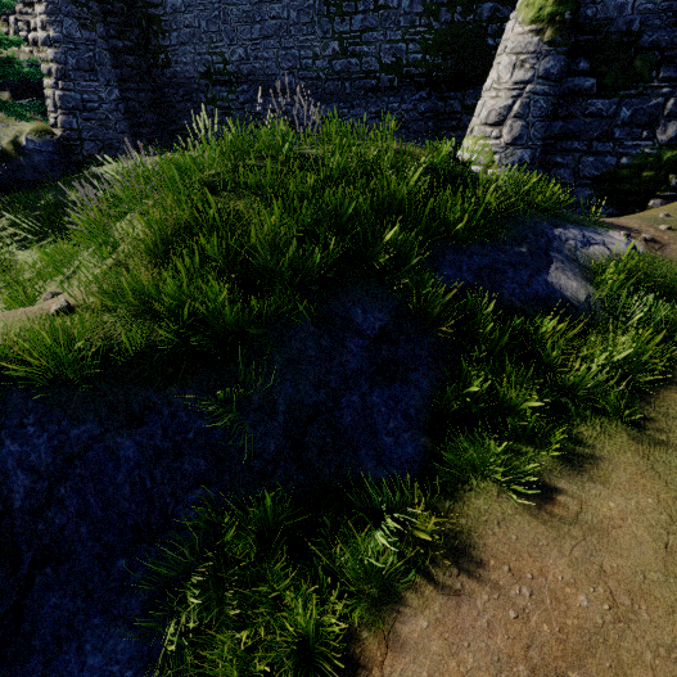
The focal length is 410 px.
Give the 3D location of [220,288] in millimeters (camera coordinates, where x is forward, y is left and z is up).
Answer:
(5295, 1528, 654)

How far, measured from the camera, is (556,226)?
8.24 metres

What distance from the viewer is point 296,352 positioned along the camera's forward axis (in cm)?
547

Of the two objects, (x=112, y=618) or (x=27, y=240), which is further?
(x=27, y=240)

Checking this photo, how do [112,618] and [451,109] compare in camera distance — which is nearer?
[112,618]

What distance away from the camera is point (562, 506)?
4961mm

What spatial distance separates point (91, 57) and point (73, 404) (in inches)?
822

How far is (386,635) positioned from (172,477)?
2.83 meters

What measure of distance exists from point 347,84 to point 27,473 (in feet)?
62.0

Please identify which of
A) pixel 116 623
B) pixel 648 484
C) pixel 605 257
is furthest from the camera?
pixel 605 257

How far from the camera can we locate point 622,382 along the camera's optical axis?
19.3 feet

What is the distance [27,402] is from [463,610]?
5035mm

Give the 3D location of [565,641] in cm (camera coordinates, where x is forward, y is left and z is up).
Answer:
(399, -215, -286)

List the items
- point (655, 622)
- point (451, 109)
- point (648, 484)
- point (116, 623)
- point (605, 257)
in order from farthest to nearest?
point (451, 109)
point (605, 257)
point (648, 484)
point (116, 623)
point (655, 622)

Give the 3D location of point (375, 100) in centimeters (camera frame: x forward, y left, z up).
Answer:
(1744, -161, 1030)

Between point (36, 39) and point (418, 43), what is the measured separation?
57.0 feet

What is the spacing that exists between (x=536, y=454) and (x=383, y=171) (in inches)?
200

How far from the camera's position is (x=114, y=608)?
4.47 m

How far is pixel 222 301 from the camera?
186 inches

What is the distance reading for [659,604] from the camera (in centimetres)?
411

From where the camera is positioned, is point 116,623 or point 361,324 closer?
point 116,623

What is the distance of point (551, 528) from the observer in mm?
4783

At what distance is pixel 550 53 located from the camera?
1124 cm
